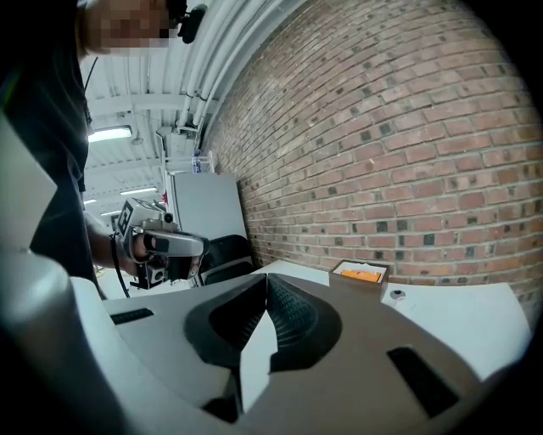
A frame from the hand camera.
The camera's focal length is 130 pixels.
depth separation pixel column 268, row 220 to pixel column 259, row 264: 23.0 centimetres
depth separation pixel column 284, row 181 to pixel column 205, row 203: 14.5 centimetres
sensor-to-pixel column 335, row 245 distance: 56.8 centimetres
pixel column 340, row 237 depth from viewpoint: 54.4 centimetres
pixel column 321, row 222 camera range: 60.9 centimetres
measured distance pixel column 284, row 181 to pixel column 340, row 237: 44.2 centimetres
